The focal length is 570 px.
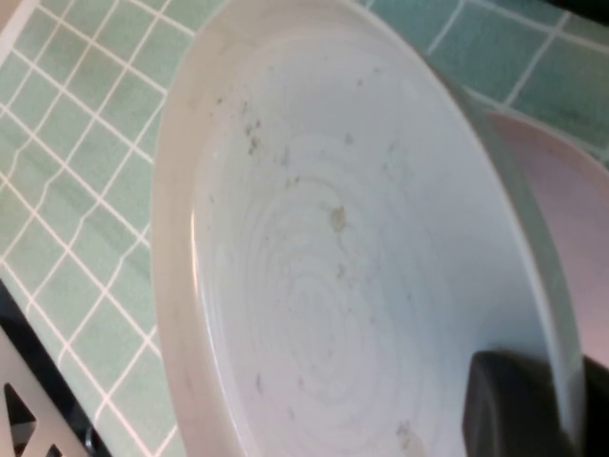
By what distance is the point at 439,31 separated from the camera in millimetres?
309

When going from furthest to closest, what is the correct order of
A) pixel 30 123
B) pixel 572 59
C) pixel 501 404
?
pixel 30 123
pixel 572 59
pixel 501 404

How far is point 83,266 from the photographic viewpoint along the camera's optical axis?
0.412m

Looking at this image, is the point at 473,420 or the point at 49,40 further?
the point at 49,40

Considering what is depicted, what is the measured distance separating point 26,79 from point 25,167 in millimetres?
83

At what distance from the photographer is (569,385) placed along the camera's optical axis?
3.83 inches

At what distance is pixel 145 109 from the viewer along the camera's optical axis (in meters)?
0.409

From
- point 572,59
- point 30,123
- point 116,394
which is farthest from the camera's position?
point 30,123

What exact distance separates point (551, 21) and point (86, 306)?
333mm

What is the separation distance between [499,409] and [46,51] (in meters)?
0.502

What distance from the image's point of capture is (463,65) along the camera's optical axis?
297 mm

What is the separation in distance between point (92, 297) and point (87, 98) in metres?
0.157

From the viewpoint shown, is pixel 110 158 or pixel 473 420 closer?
pixel 473 420

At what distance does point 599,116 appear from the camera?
10.21 inches

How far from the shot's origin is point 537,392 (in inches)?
3.81

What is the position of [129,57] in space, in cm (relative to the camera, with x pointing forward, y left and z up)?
(43.0, 12.4, 13.2)

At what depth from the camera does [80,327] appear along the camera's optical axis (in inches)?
15.78

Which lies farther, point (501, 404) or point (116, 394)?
point (116, 394)

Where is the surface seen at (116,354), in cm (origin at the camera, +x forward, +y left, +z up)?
(37.9, 11.8, -7.8)

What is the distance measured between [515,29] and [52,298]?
1.142 ft

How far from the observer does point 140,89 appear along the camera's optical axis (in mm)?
416

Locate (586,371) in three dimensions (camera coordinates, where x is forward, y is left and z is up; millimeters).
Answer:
(103, -51, -24)
